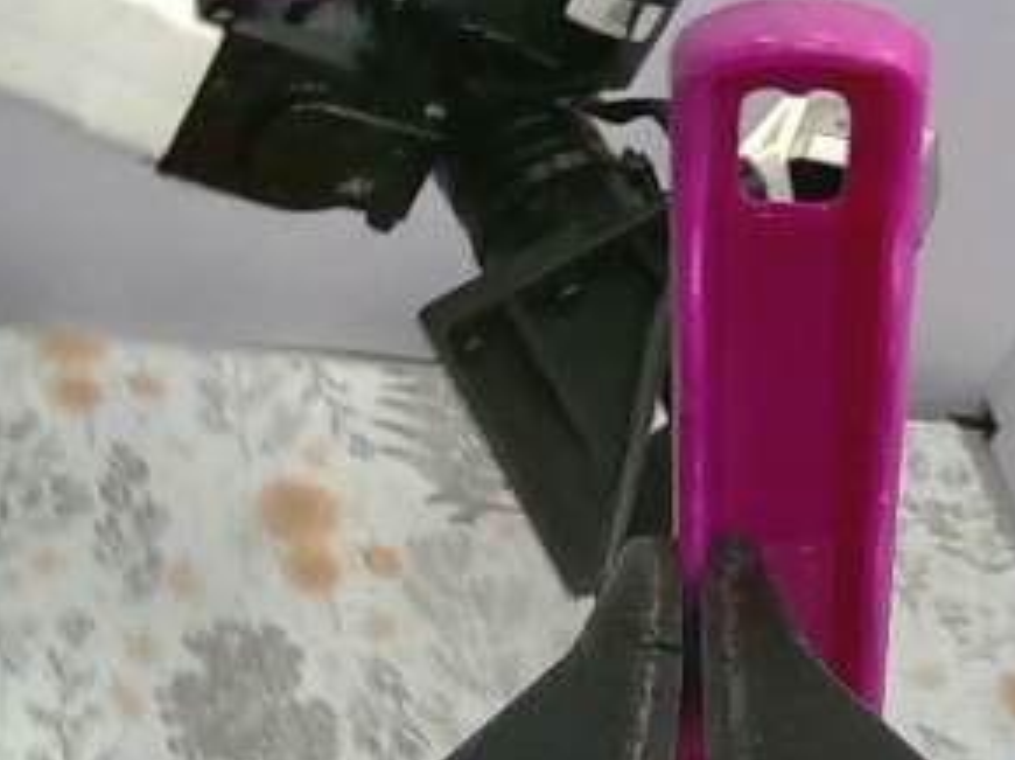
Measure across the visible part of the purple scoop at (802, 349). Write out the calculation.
Real size ≈ 2.1 cm
Edge pixels: (677, 342), (904, 355)
Apparent size = √((904 − 677)² + (355 − 342)²) = 227 px
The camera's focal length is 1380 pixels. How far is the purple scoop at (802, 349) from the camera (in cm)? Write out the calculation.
Depth = focal length × real size ÷ apparent size = 1380 × 2.1 ÷ 227 = 12.8 cm
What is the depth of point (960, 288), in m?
0.984
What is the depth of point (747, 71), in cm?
11.6
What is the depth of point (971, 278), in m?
0.977
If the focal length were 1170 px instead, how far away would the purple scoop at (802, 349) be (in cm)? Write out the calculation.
Depth = focal length × real size ÷ apparent size = 1170 × 2.1 ÷ 227 = 10.8 cm
